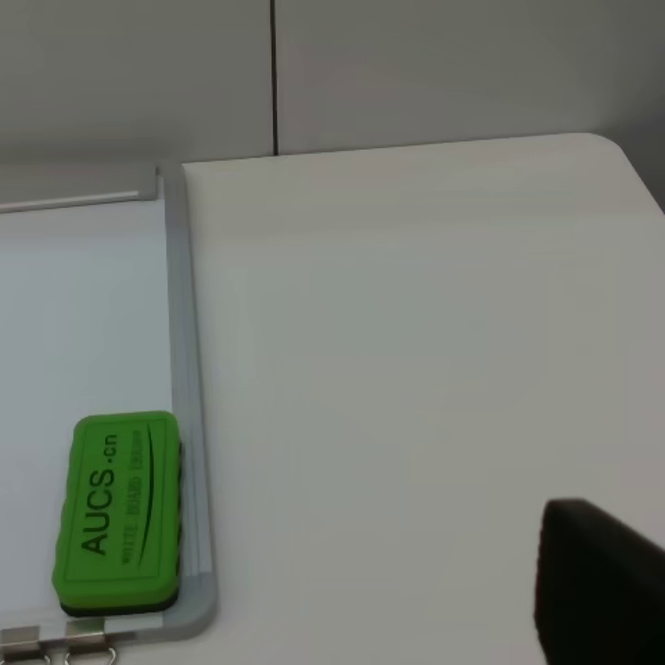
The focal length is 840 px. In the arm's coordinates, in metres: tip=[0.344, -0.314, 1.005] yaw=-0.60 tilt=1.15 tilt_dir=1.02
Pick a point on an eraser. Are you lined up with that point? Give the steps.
Eraser: pixel (121, 511)
Where the gripper would land, going straight down: below the image
Gap right in the image ~ -0.068 m
Gap up in the image ~ 0.161 m
Image right, in the arm's axes = (cos(yaw), sin(yaw)) = (cos(-0.60), sin(-0.60)) = (0.825, -0.565)
Image up, in the arm's axes = (-sin(yaw), cos(yaw)) = (0.565, 0.825)
Move = gap right * image right + gap up * image up = -0.068 * (0.825, -0.565) + 0.161 * (0.565, 0.825) = (0.035, 0.171) m
Target = tip + move = (0.344, -0.314) + (0.035, 0.171) = (0.379, -0.143) m
Length of the move = sqrt(0.035**2 + 0.171**2) = 0.175 m
Lined up (within 0.02 m)? 0.175 >= 0.02, so no
